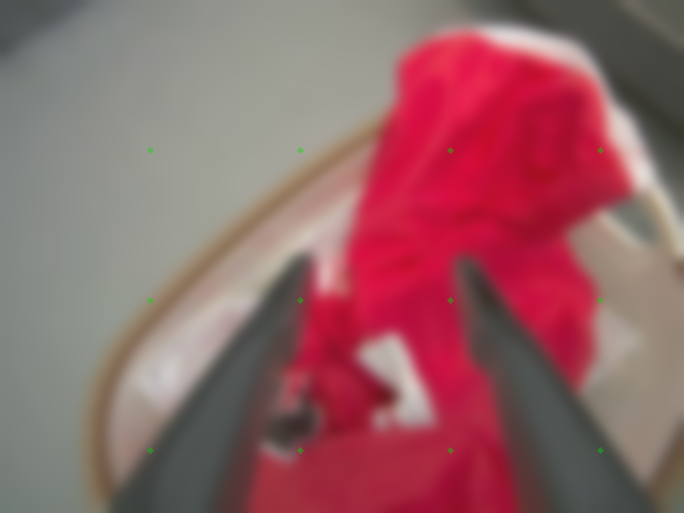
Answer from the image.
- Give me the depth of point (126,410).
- about 17.9 cm
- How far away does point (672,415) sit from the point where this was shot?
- about 14.6 cm
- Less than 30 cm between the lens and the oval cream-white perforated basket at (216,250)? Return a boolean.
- true
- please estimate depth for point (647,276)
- about 18.6 cm
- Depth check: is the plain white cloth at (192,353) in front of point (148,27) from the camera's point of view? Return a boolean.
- true
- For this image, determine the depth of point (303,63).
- about 43.4 cm
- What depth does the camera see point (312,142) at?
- about 39.7 cm
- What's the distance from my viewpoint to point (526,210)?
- about 19.3 cm
